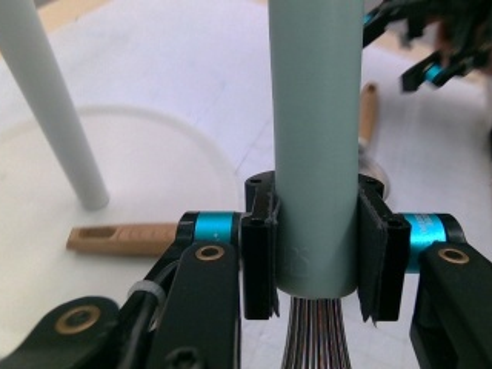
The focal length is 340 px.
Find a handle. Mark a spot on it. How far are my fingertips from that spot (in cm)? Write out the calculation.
Where the fingertips would meet: at (306, 206), depth ≈ 11.4 cm
Handle: at (129, 240), depth ≈ 21.2 cm
Forward = object depth - fingertip depth = 21.2 - 11.4 = 9.8 cm
Right of the fingertips ≈ -10.4 cm
Down from the fingertips ≈ 2.8 cm
Distance = √(forward² + right² + down²) = √(9.8² + (-10.4)² + 2.8²) = 14.6 cm
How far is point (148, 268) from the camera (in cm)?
21.9
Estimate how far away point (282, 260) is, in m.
0.09
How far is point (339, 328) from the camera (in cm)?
8.6
